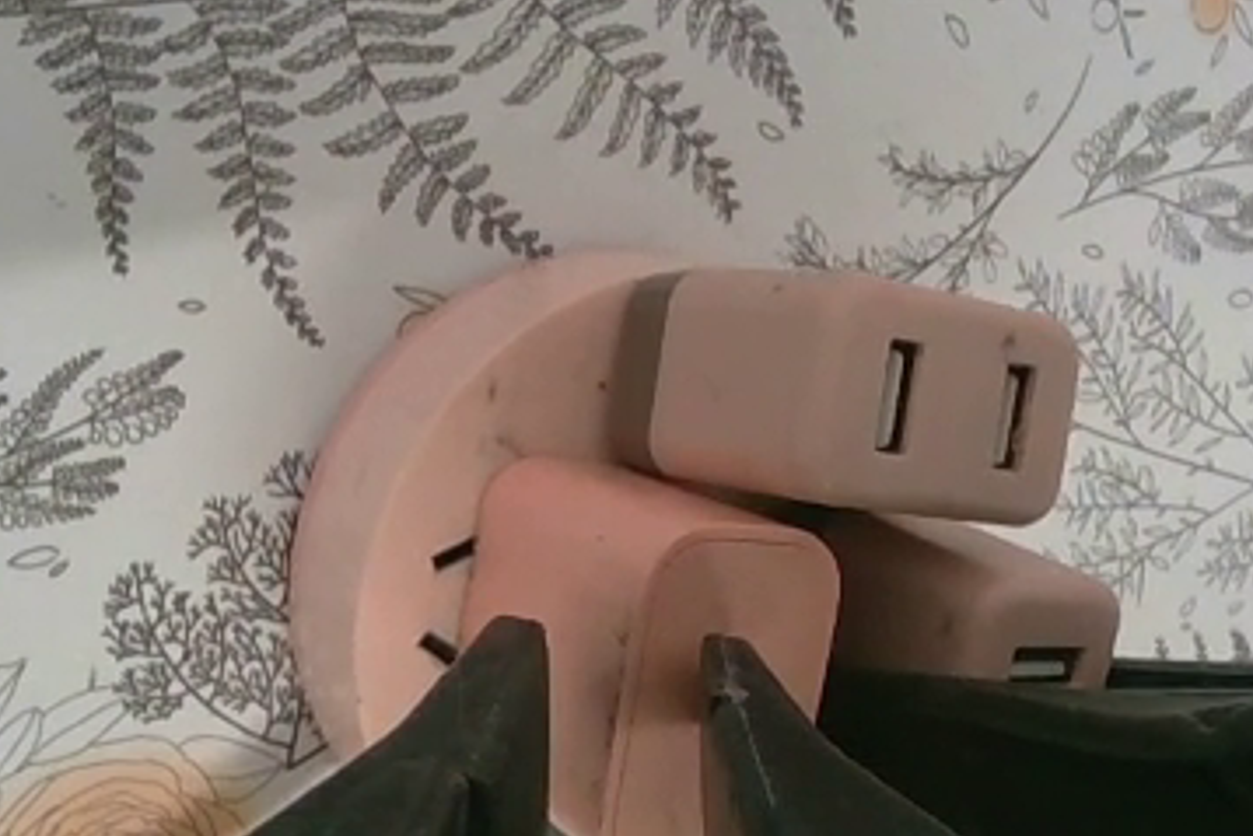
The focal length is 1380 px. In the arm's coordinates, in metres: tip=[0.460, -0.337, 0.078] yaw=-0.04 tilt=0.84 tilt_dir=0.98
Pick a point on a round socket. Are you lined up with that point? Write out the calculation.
Round socket: at (414, 438)
Spot straight below the gripper: (592, 641)
Gap right in the picture: about -0.006 m
Gap up in the picture: about 0.019 m
Picture right, in the arm's axes = (cos(yaw), sin(yaw)) = (cos(-0.04), sin(-0.04)) = (0.999, -0.040)
Picture up, in the arm's axes = (-sin(yaw), cos(yaw)) = (0.040, 0.999)
Move = gap right * picture right + gap up * picture up = -0.006 * (0.999, -0.040) + 0.019 * (0.040, 0.999) = (-0.005, 0.019) m
Goal = tip + move = (0.460, -0.337) + (-0.005, 0.019) = (0.455, -0.318) m
Distance to move = sqrt((-0.005)^2 + 0.019^2) = 0.01965 m
Lined up (within 0.02 m)? 0.01965 < 0.02, so yes
